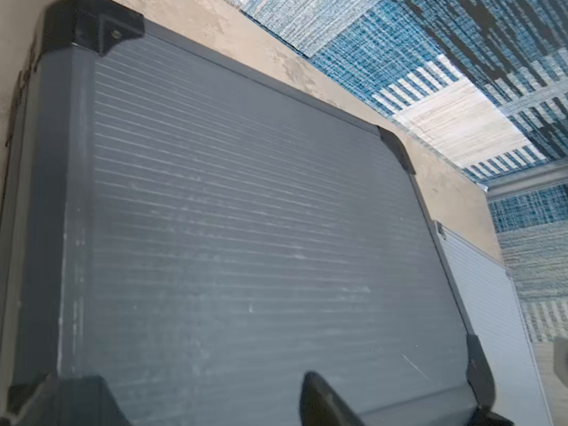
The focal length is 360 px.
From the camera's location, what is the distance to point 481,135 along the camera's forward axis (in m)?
0.75

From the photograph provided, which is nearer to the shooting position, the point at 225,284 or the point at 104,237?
the point at 104,237

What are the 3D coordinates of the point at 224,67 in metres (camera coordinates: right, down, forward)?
(-0.039, -0.090, 0.228)

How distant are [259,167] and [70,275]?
0.396 feet

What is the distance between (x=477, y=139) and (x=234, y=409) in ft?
2.40

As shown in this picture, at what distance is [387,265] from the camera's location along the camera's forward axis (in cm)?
27.4

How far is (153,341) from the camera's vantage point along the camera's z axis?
5.19 inches

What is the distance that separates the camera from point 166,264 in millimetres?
146

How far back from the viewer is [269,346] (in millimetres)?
172

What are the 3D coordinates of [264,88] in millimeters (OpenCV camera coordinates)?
(-16, -82, 251)

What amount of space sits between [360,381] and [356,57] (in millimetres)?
445

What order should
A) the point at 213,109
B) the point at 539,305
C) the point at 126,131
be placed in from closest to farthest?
the point at 126,131 → the point at 213,109 → the point at 539,305

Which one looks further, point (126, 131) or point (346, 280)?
point (346, 280)

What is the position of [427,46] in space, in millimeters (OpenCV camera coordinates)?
(184, -214, 545)

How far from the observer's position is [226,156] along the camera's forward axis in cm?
19.2

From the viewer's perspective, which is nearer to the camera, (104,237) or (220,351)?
(104,237)

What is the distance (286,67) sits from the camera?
0.45 m

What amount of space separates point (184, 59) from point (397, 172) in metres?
0.23

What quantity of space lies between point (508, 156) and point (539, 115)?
0.12m

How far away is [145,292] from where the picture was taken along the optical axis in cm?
13.5

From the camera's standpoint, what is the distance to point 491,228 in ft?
2.75

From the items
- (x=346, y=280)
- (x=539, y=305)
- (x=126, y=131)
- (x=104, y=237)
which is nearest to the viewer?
(x=104, y=237)

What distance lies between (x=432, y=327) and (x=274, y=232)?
15.5 centimetres
